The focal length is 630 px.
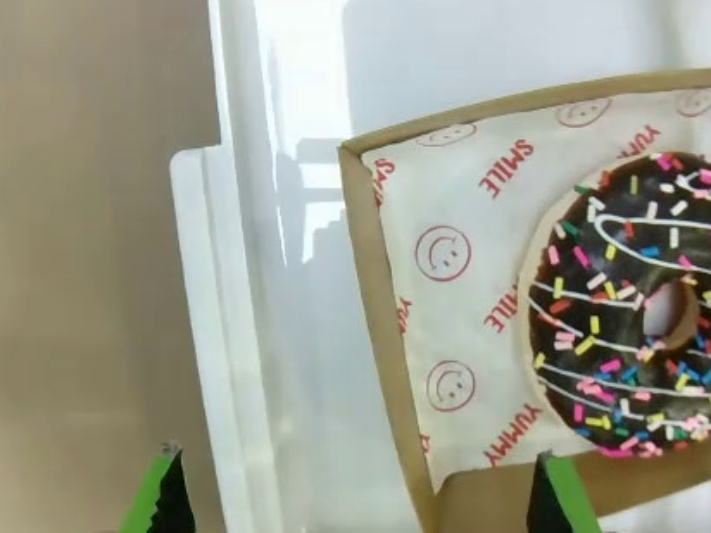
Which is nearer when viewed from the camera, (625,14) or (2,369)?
(625,14)

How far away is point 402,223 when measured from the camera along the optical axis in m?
0.194

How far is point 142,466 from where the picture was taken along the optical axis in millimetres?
220

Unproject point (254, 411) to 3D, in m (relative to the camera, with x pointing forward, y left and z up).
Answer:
(0.189, 0.031, -0.045)

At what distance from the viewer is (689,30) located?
183 millimetres

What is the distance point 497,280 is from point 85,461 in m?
0.168

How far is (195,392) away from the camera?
0.214 metres

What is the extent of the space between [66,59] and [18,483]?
17.0 centimetres

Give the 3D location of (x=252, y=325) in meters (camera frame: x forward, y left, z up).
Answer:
(0.185, 0.031, -0.017)

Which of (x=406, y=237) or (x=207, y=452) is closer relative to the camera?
(x=406, y=237)

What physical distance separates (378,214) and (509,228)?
0.142ft

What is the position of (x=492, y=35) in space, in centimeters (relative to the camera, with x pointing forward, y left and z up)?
(18.4, -4.3, 7.2)

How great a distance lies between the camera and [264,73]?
0.607ft

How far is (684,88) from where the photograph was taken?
168mm

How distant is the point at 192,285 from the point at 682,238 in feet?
0.462

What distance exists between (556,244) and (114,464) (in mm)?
177

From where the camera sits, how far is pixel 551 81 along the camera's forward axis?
0.612 ft

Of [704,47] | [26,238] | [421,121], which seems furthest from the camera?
[26,238]

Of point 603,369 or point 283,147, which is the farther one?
point 283,147

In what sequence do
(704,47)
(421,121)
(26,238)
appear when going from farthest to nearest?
(26,238), (704,47), (421,121)

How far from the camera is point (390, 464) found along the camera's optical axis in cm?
20.8

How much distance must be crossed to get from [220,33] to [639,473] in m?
0.192

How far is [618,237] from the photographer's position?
15.9 centimetres
